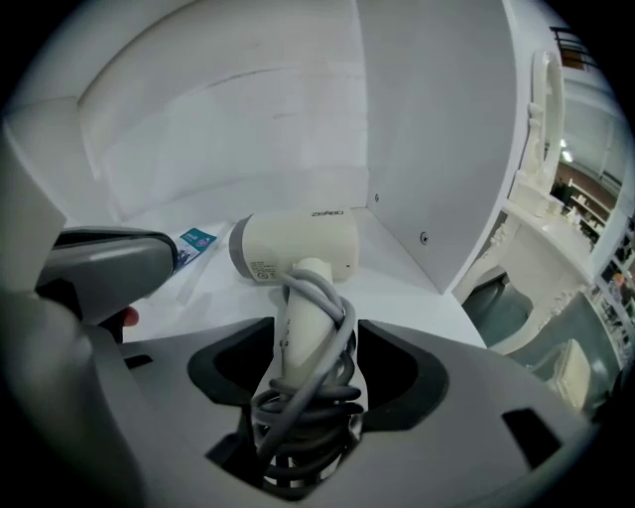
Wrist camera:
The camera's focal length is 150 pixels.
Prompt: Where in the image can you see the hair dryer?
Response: (x=297, y=248)

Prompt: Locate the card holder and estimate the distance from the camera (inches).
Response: Not in view.

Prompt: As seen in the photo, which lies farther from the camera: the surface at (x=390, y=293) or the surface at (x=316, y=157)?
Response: surface at (x=316, y=157)

